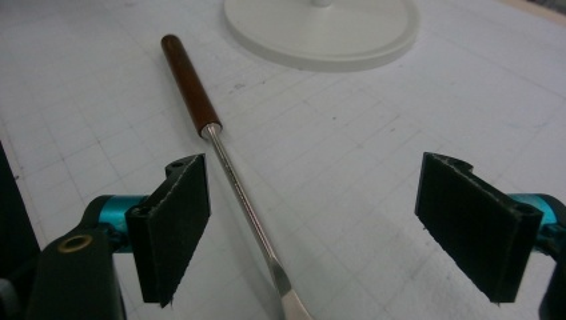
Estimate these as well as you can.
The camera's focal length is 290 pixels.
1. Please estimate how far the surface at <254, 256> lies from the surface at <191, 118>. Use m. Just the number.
0.109
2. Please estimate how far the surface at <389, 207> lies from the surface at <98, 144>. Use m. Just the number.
0.200
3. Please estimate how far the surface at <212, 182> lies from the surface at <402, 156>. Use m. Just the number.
0.131
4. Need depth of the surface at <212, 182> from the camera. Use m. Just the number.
0.186
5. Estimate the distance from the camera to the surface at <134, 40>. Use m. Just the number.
0.276
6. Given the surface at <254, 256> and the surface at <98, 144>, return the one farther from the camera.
surface at <98, 144>
